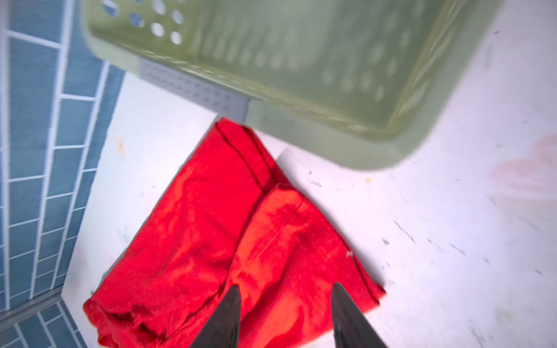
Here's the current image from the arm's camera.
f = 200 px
Prompt: I need to know: is the surface at column 363, row 153 over 100 mm from the camera? Answer yes or no.
Response: No.

Prompt: Estimate how far from the lens the pale green perforated basket at pixel column 301, row 90 is. Report lengths in millimetres.
Response: The pale green perforated basket at pixel column 301, row 90 sits 154 mm from the camera.

Prompt: Tell me how much more distant the surface at column 224, row 20 is than the surface at column 145, row 68. Report lengths in millimetres.
Response: Compared with the surface at column 145, row 68, the surface at column 224, row 20 is farther from the lens by 63 mm.

Prompt: how far away is the surface at column 68, row 69 from the camera in this shot
Report lengths in millimetres.
Response: Seen from the camera, the surface at column 68, row 69 lies at a depth of 237 mm.

Prompt: From the camera, how far is the surface at column 131, row 145 (millimetres)?
Response: From the viewpoint of this photo, the surface at column 131, row 145 is 281 mm away.

Prompt: please estimate depth for the surface at column 197, row 157
Report lengths in millimetres.
Response: The depth of the surface at column 197, row 157 is 217 mm.

